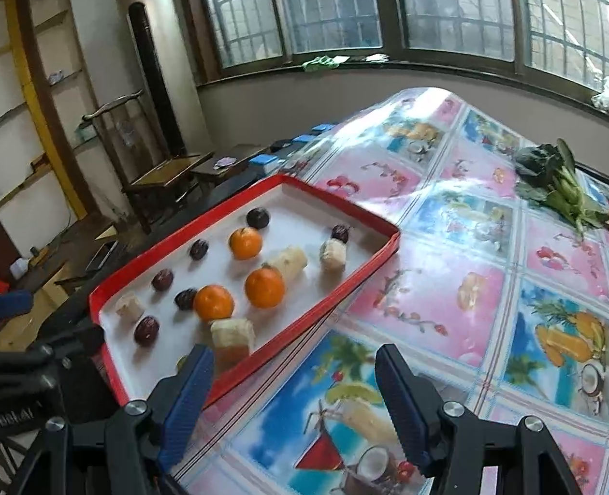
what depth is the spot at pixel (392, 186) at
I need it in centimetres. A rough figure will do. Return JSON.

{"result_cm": 41}

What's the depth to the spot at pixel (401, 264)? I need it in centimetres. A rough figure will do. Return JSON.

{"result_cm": 29}

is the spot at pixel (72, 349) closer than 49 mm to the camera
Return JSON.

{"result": false}

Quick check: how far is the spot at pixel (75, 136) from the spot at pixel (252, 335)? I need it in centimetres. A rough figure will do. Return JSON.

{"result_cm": 202}

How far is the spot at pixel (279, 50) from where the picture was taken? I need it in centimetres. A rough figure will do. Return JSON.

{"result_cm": 160}

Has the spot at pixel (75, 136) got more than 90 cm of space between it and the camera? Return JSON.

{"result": true}

